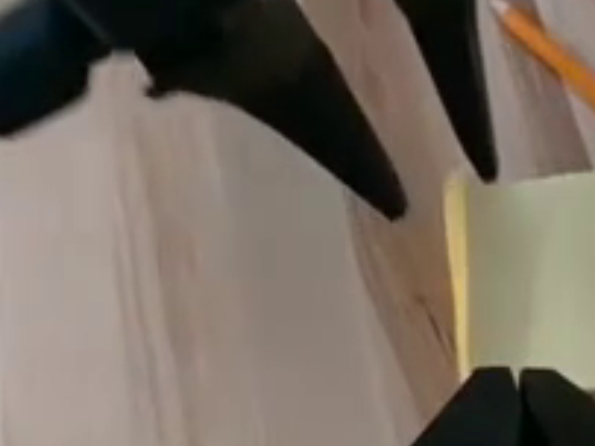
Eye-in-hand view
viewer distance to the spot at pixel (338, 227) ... 13.6 inches
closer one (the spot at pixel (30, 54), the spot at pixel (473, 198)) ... The spot at pixel (30, 54)
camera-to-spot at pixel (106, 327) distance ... 14.0 inches
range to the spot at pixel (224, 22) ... 9.4 inches
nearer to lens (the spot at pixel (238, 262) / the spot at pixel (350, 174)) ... The spot at pixel (350, 174)
